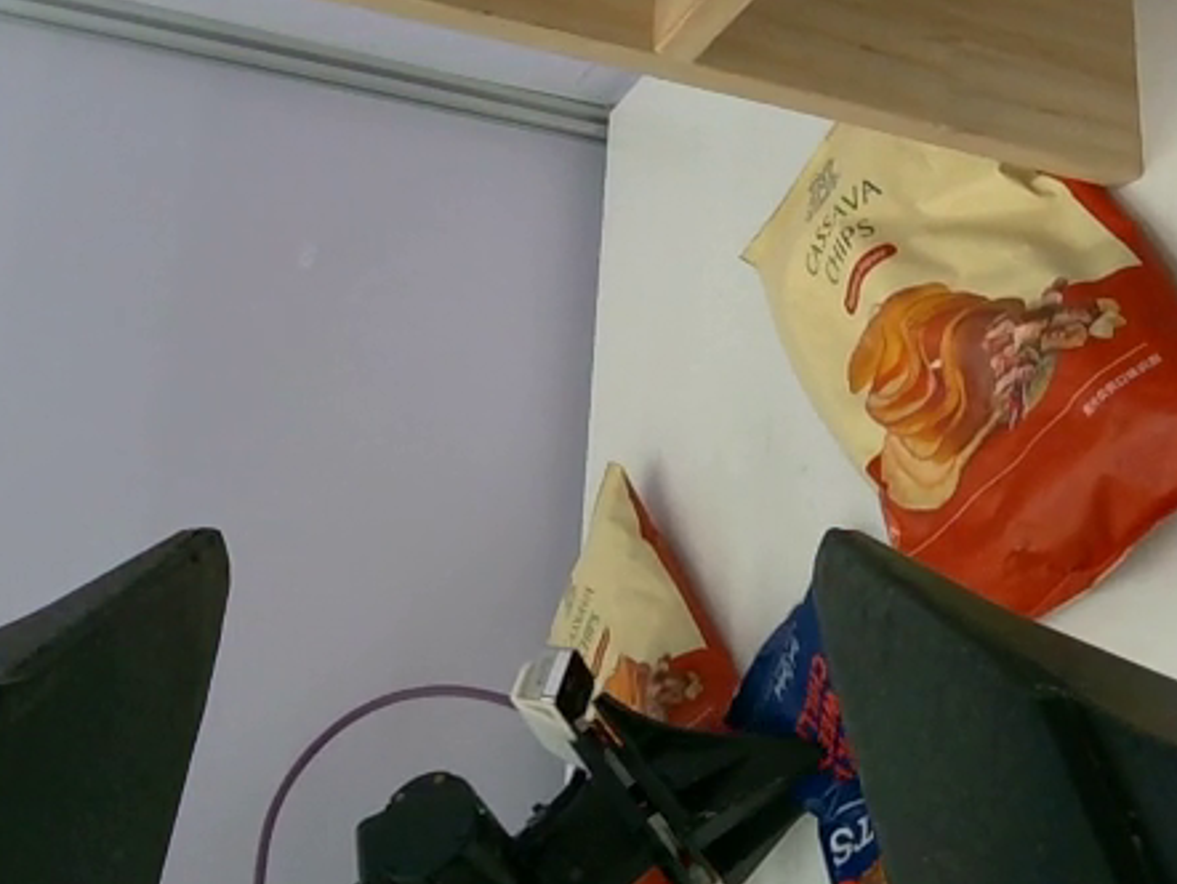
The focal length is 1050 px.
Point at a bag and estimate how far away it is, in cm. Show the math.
Pixel: (989, 336)
Endpoints: (844, 449), (1135, 229)
Size in pixels = √((1135 - 844)² + (449 - 229)²) = 365 px
Real size ≈ 15.8 cm
Depth = focal length × real size / size in pixels = 1050 × 15.8 / 365 = 45.5 cm
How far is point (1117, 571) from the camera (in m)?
0.40
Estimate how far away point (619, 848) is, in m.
0.53
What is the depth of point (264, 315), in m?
0.96
